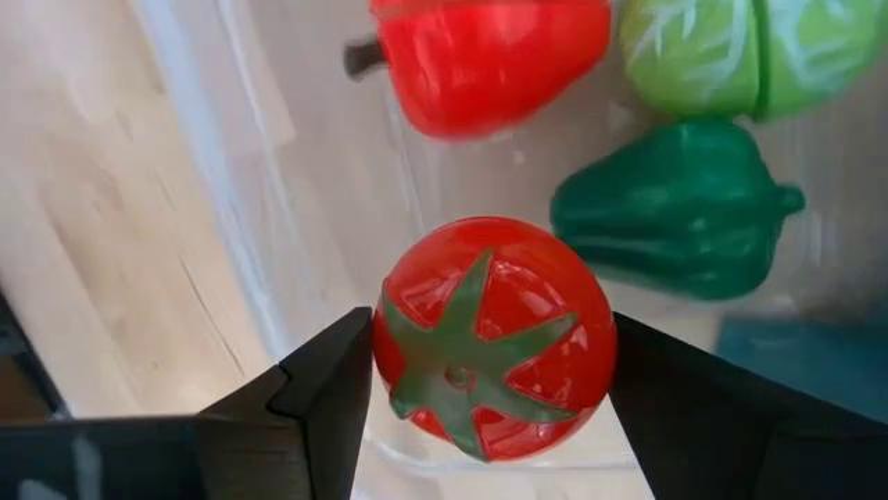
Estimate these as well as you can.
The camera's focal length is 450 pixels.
[INFO] the red tomato depth value: 0.083 metres.
[INFO] required jaw opening for the red tomato: 0.050 metres.
[INFO] distance from camera to the green pepper seen at <680, 207>: 0.102 metres.
[INFO] sensor-to-red pepper seen at <486, 56> distance: 0.097 metres.
